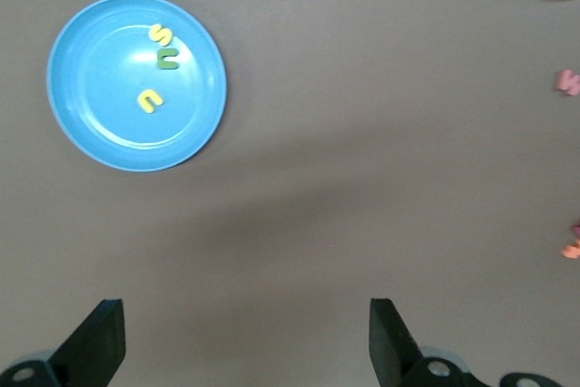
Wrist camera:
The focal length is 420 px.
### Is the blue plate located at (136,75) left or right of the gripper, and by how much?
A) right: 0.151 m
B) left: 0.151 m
B)

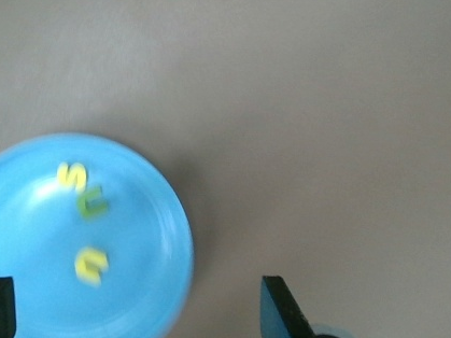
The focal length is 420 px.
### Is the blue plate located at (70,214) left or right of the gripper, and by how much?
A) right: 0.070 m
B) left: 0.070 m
B)

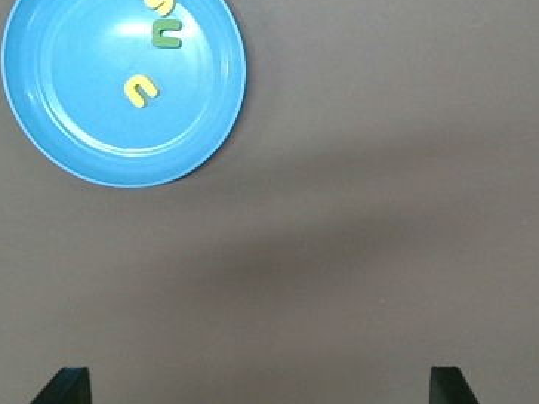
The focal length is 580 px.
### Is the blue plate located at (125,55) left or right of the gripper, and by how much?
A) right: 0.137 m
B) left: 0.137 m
B)

